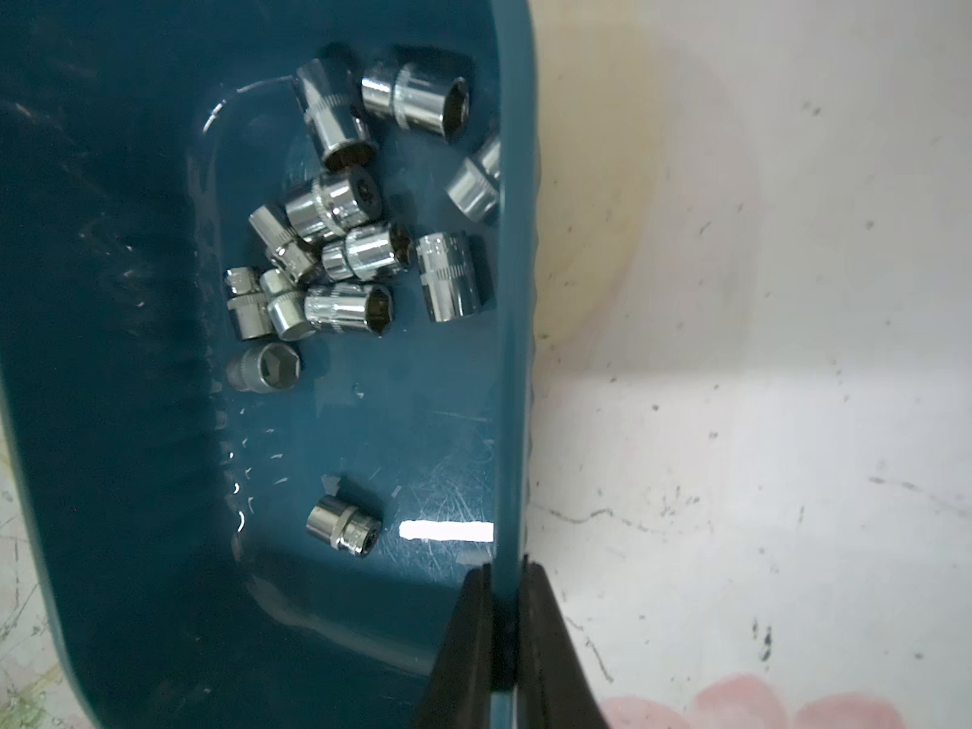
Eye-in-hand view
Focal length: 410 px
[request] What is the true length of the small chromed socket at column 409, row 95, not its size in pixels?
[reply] I'd guess 3.3 centimetres.
